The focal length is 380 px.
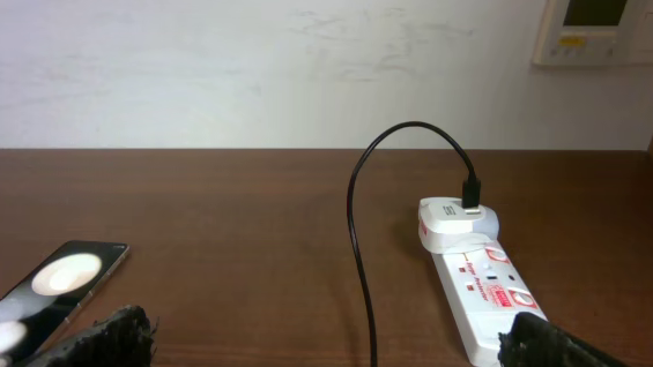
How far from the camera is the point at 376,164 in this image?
0.58 metres

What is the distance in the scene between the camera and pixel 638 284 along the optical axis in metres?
0.35

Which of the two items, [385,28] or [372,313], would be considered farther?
[385,28]

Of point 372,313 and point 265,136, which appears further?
point 265,136

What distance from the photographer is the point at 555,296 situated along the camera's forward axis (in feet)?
1.10

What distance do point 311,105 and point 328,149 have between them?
0.258 feet

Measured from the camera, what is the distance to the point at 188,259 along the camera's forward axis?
380mm

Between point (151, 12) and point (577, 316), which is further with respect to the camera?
point (151, 12)

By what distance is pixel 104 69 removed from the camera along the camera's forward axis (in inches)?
22.24

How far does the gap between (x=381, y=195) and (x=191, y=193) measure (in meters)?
0.25

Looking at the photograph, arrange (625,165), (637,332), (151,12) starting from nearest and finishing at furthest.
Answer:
1. (637,332)
2. (151,12)
3. (625,165)

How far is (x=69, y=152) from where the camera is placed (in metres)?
0.61

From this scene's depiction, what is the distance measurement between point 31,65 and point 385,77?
52.7 cm

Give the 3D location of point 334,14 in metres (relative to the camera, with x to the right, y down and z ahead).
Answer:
(0.011, -0.237, 0.529)

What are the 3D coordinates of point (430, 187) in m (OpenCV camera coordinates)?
(0.143, 0.006, 0.514)

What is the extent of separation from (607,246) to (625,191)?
16.4cm

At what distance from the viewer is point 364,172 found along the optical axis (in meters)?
0.55

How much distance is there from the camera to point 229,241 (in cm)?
40.6

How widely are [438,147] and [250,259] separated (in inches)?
15.29

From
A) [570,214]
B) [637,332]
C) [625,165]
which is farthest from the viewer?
[625,165]

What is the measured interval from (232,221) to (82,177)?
0.865ft

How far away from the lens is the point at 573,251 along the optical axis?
393 mm

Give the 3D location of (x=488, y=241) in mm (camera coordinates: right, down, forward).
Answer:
(149, 54, 340)
